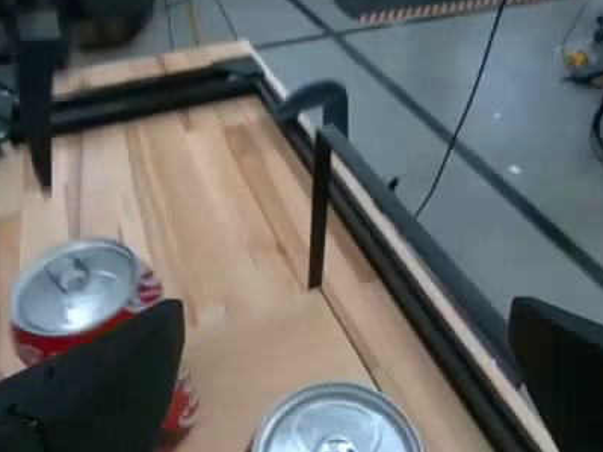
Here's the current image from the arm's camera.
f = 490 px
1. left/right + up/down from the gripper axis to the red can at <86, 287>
Left 4.1 in and down 1.6 in.
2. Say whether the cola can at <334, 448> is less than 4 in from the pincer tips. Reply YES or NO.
YES.
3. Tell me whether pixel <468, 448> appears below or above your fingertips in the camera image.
Below.
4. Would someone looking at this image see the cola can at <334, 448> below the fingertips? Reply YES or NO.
YES.
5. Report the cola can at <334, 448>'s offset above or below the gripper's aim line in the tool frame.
Down 2.5 in.
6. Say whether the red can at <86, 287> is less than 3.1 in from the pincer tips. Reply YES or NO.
NO.
